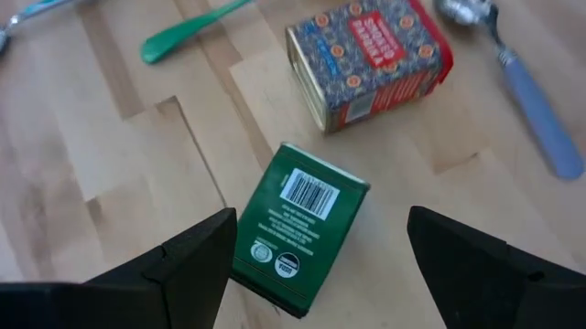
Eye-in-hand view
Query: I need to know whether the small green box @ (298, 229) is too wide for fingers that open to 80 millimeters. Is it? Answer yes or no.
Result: No.
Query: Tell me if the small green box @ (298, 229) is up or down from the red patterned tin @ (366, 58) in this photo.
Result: down
